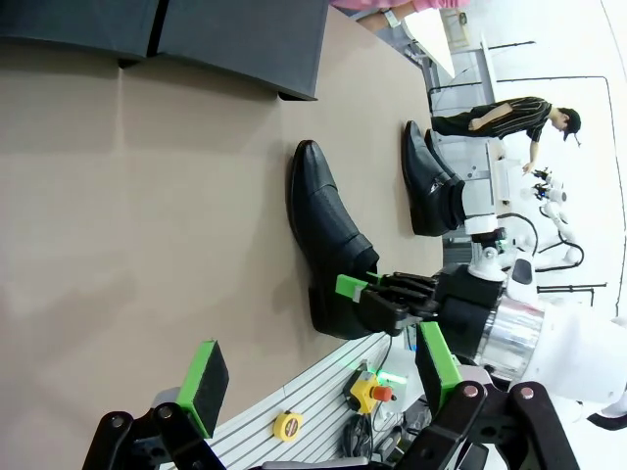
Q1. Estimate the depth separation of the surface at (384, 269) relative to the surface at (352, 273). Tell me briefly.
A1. Just about 10.0 in.

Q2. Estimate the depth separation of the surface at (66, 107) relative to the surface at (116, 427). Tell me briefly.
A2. Just about 5.5 in.

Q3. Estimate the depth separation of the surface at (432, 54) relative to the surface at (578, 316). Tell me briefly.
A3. Just about 30.6 in.

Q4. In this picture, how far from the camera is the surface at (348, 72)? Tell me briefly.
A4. 23.2 in.

